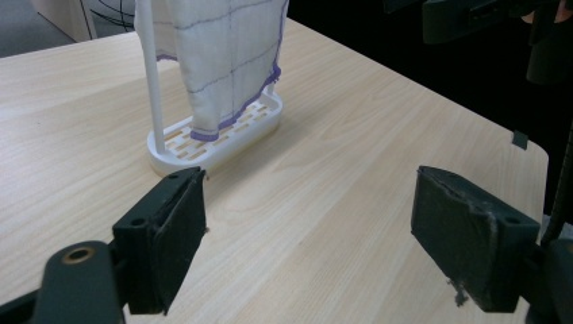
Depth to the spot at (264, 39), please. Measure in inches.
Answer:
10.2 in
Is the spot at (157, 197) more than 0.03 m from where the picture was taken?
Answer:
Yep
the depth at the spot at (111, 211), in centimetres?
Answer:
24.0 cm
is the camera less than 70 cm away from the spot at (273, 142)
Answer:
Yep
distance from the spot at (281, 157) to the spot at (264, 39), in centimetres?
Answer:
12.3 cm
